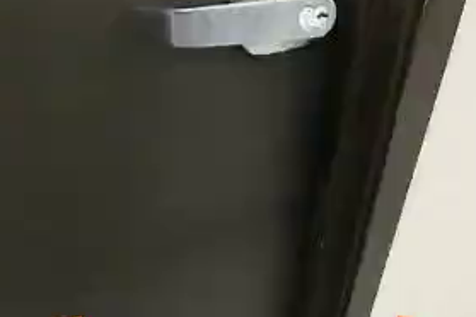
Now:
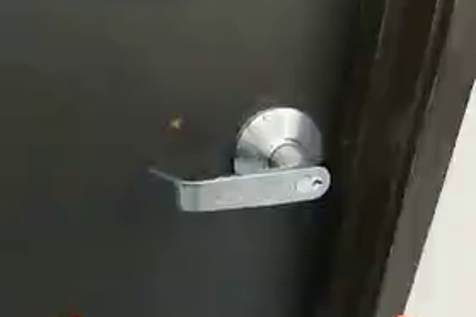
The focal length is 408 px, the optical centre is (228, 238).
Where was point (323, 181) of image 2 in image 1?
[328, 14]
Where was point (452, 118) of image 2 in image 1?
out of view
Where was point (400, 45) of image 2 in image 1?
out of view
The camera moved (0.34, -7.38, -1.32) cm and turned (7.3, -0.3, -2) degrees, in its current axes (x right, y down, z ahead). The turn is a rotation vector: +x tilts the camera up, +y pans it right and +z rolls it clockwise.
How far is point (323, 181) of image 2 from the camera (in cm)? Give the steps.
Same point in image 1: (328, 14)
Lens distortion: small
Corrected for the turn = (328, 14) rotated by (-7.3, 0.3, 2) degrees = (331, 81)
Disparity in y = 81 − 181 = -100 px
Pixels from centre = 81 − 238 = -157 px
Depth = (focal length × move down − pixels from centre × move ahead) / disparity = (408 × (-7.38) − (-157) × (-1.32)) / (-100) = (-3011.04 − 207.24) / (-100) = -3218.28 / (-100) = 32.2 cm
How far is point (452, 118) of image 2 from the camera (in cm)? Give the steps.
Same point in image 1: out of view, so can't triangulate
Estimated depth ≈ 30.6 cm
